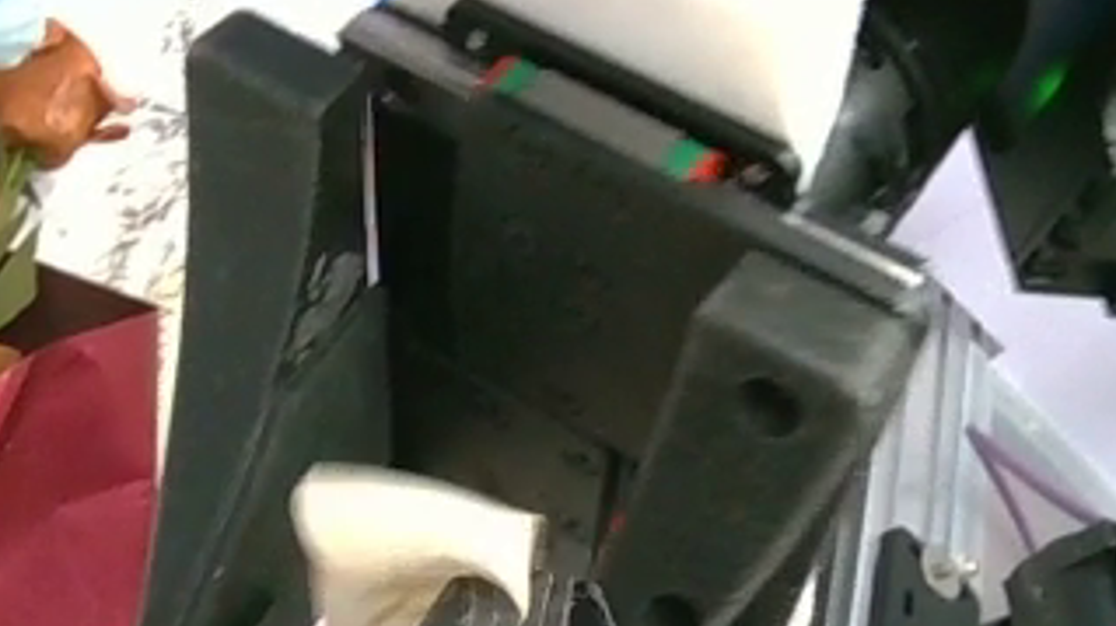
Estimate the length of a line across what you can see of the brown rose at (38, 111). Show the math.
True size: about 3.4 cm
Opposite edges: (5, 138), (98, 64)
Apparent size = sqrt((98 - 5)^2 + (138 - 64)^2) = 119 px
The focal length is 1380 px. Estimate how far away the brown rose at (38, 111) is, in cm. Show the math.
Depth = focal length * true size / apparent size = 1380 * 3.4 / 119 = 39.4 cm
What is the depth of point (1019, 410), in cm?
84.6
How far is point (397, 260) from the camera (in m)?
0.187
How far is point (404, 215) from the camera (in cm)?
18.0
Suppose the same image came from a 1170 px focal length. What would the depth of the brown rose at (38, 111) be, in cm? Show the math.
Depth = focal length * true size / apparent size = 1170 * 3.4 / 119 = 33.4 cm
